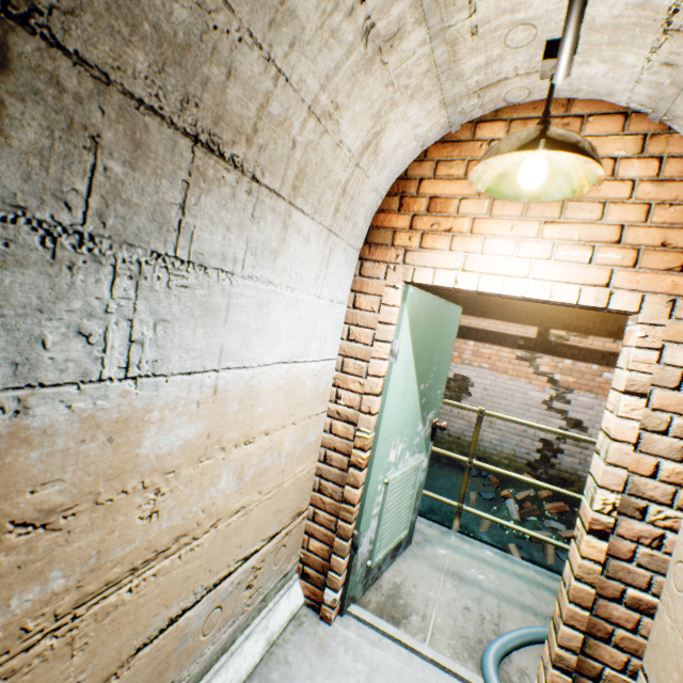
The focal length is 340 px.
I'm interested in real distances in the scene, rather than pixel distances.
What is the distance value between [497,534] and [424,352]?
416 centimetres

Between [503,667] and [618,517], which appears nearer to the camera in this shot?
[618,517]

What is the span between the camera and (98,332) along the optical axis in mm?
832

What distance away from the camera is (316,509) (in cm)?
216

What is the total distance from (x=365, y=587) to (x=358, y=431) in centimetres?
123

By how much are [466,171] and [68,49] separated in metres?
1.68

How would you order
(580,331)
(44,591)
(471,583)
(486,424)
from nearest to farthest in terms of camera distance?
(44,591) < (471,583) < (580,331) < (486,424)

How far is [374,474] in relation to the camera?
2.12m

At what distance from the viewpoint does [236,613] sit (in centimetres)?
166

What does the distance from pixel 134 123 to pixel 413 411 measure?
7.11ft

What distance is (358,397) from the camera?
205 centimetres

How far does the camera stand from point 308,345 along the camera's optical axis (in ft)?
5.79

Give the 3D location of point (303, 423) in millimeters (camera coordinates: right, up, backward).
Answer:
(-209, -451, -1888)

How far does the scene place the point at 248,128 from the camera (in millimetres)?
1064

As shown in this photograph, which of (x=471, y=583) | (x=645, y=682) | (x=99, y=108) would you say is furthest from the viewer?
(x=471, y=583)

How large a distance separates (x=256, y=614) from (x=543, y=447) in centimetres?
552

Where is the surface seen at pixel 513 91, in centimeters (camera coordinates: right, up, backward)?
(82, 118, -162)

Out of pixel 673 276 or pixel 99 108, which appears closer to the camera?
pixel 99 108

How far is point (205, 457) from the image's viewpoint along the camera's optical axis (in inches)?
49.3

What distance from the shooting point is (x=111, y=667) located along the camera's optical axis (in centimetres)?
107

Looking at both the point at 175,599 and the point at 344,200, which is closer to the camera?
the point at 175,599

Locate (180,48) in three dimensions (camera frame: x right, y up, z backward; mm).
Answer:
(-386, 704, -820)

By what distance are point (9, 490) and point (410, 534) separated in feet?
9.53
